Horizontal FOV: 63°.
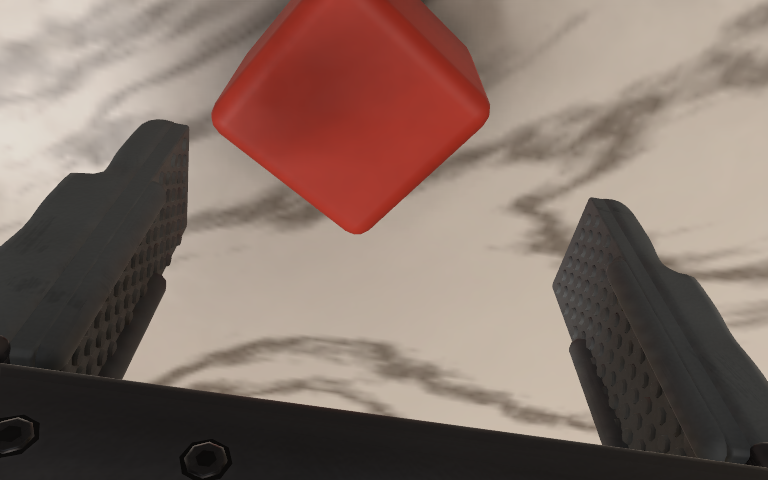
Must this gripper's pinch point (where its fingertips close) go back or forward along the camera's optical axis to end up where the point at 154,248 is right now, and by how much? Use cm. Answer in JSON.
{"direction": "back", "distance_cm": 2.6}

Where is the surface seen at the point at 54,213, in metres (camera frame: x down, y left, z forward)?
(-0.004, 0.054, 0.103)

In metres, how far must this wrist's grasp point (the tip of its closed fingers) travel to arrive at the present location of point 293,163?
0.04

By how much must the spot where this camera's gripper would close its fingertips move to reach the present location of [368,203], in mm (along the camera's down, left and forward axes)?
(-4, 5, 34)

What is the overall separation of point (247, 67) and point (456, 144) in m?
0.06

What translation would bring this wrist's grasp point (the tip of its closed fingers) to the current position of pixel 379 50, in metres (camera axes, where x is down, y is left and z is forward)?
(-0.042, 0.001, 0.009)

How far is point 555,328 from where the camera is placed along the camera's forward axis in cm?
29.2

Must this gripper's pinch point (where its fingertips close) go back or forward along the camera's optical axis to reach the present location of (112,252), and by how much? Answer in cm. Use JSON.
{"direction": "back", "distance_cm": 5.5}

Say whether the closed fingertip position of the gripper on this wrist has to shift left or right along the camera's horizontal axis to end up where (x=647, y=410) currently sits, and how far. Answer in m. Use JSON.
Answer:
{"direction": "right", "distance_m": 0.046}

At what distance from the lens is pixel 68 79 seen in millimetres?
228

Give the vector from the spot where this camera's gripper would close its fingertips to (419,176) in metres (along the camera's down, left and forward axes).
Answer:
(-0.012, -0.010, 0.030)

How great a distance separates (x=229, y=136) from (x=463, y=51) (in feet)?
0.27

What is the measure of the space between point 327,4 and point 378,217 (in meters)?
0.06

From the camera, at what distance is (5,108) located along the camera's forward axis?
234mm

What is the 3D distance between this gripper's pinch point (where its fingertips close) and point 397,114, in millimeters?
33

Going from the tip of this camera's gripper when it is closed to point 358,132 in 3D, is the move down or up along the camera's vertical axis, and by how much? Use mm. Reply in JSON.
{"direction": "up", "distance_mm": 23}

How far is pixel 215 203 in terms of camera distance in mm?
256

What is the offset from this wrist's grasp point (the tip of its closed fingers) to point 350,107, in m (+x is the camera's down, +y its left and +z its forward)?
(-0.029, 0.009, 0.017)

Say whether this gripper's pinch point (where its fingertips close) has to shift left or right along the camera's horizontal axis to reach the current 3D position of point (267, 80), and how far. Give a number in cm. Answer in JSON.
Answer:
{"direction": "left", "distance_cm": 3.1}

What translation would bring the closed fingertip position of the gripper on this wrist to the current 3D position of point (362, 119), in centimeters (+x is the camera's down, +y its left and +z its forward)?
(-2.6, 0.6, 1.9)
